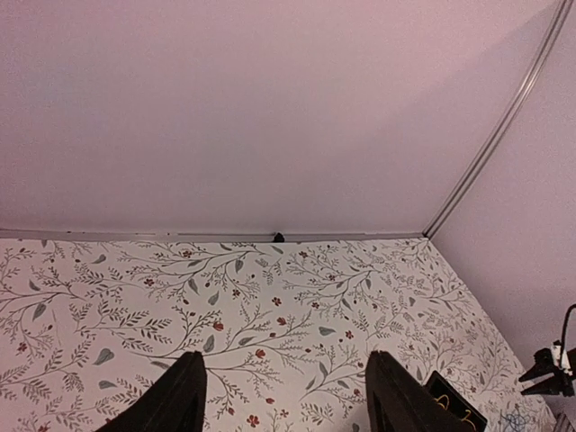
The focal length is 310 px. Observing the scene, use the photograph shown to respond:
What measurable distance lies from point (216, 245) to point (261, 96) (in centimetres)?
27.7

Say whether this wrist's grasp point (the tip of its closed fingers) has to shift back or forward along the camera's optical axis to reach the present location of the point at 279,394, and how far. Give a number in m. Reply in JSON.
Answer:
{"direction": "forward", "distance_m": 0.282}

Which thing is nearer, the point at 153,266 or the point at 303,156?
the point at 153,266

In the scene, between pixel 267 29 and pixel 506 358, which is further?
pixel 506 358

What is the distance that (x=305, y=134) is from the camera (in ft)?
1.70

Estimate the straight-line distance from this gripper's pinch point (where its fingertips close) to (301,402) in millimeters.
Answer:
355

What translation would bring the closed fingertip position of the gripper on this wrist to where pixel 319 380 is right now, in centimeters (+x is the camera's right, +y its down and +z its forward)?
(5.2, 20.2, 32.1)

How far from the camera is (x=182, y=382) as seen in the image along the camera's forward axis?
2.81 inches

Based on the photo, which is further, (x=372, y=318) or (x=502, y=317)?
(x=502, y=317)

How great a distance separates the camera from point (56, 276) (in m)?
0.37

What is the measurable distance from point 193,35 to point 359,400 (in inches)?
22.50

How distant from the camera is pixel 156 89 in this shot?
0.37 meters

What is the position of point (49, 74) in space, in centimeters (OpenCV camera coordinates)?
(-30.3, -17.6, 28.6)

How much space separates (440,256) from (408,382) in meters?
0.89

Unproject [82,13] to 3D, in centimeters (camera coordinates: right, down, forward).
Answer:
(-24.3, -23.7, 25.9)

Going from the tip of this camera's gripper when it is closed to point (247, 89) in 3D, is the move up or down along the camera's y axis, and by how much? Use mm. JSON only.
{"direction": "up", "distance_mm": 230}

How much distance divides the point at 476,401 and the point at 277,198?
589 millimetres

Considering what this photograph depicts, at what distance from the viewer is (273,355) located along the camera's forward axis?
0.42m

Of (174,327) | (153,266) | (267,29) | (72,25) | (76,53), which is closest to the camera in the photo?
(72,25)

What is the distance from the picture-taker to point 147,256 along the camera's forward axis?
474 mm

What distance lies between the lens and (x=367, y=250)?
72.3cm

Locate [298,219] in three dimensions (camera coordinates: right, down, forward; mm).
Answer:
(28, 16, 660)

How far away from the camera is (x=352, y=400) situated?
40.0 centimetres

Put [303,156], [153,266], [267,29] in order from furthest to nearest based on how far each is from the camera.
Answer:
[303,156]
[153,266]
[267,29]

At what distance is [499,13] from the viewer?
0.46 m

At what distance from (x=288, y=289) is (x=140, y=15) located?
0.49 meters

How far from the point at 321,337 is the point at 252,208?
27.1 centimetres
